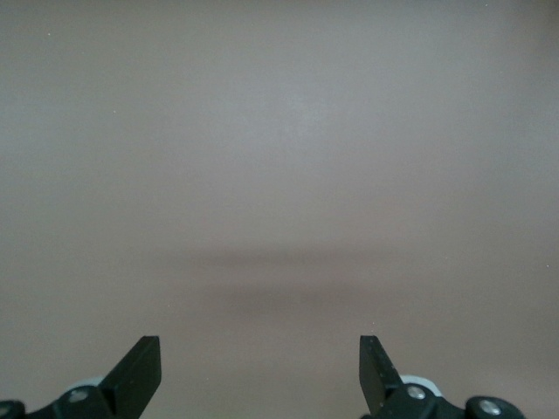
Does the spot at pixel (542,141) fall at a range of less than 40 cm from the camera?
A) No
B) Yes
A) No
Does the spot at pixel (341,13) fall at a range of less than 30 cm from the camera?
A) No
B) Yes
A) No
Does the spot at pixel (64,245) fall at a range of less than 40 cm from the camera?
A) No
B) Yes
A) No
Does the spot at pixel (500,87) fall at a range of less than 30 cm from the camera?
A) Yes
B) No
B) No
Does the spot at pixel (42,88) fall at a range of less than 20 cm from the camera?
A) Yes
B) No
B) No
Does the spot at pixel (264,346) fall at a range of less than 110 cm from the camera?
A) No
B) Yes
B) Yes
